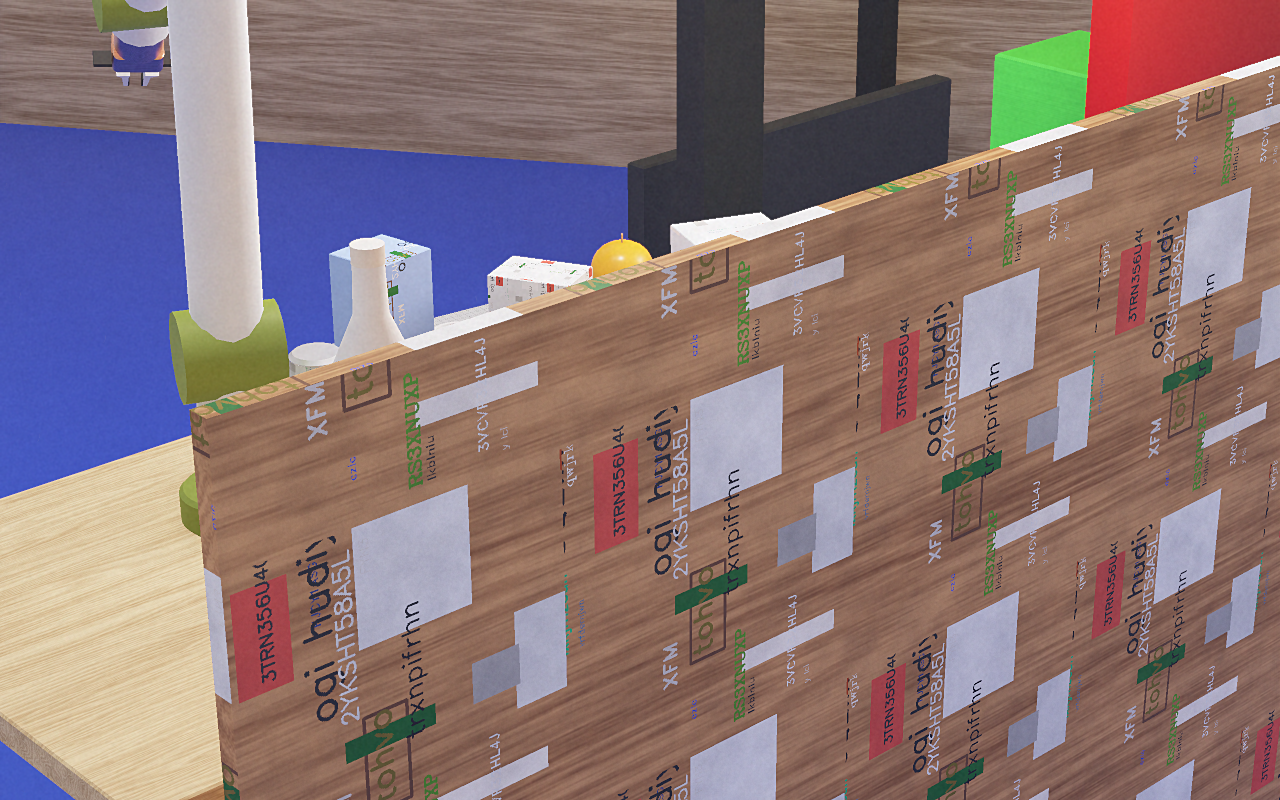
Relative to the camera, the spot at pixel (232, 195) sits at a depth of 2.06 meters.
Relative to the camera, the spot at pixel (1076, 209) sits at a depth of 2.07 meters.
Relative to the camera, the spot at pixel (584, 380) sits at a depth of 1.72 meters.
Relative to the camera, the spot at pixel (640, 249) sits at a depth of 2.72 meters.
